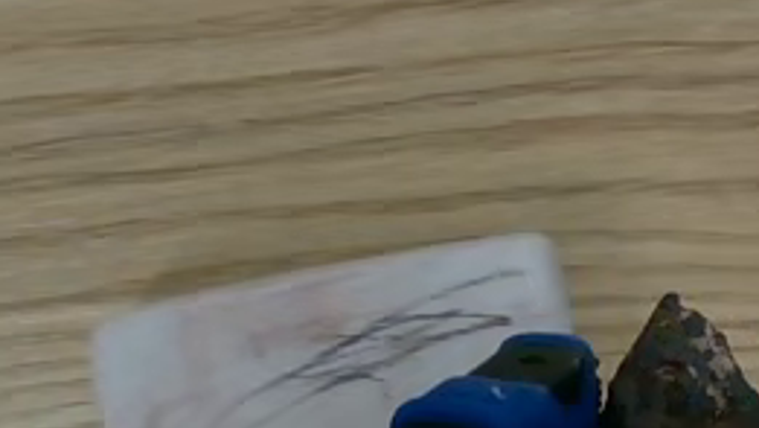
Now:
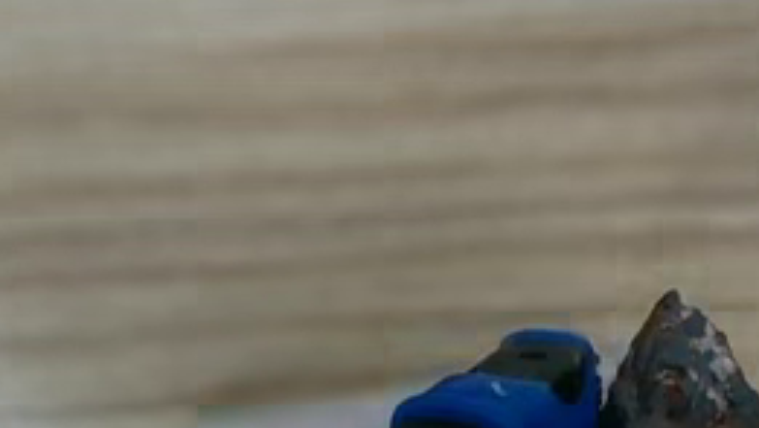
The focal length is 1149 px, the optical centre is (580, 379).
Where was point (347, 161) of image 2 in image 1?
[252, 68]
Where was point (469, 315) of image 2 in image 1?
[366, 203]
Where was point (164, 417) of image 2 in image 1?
[112, 303]
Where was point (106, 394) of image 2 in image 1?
[63, 284]
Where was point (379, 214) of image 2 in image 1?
[282, 114]
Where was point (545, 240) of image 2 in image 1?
[427, 131]
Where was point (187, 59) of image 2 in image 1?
out of view
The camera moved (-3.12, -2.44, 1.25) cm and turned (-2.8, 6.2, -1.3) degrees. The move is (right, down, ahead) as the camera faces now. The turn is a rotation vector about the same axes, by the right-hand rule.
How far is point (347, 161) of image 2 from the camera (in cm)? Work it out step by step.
In image 1: (252, 68)
Lens distortion: small
Without the rotation = (252, 68) rotated by (2.8, -6.2, 1.3) degrees = (115, -16)
Disparity in x = 115 - 347 = -232 px
Pixels from centre = 115 - 580 = -465 px
Depth = (focal length * move right - pixels from centre * move ahead) / disparity = (1149 * (-3.12) - (-465) * 1.25) / (-232) = (-3584.88 - (-581.25)) / (-232) = -3003.63 / (-232) = 12.9 cm
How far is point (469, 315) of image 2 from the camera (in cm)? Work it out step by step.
In image 1: (366, 203)
Lens distortion: small
Without the rotation = (366, 203) rotated by (2.8, -6.2, 1.3) degrees = (236, 133)
Disparity in x = 236 - 469 = -233 px
Pixels from centre = 236 - 580 = -344 px
Depth = (focal length * move right - pixels from centre * move ahead) / disparity = (1149 * (-3.12) - (-344) * 1.25) / (-233) = (-3584.88 - (-430)) / (-233) = -3154.88 / (-233) = 13.5 cm
